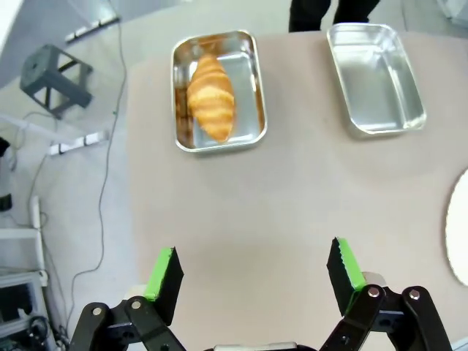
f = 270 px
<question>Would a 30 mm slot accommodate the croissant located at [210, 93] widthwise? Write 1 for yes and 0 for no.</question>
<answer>0</answer>
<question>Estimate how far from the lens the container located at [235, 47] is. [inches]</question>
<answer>roughly 15.5 in</answer>
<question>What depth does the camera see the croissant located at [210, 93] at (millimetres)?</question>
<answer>roughly 339 mm</answer>
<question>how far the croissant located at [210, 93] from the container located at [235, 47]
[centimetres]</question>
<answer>roughly 11.7 cm</answer>
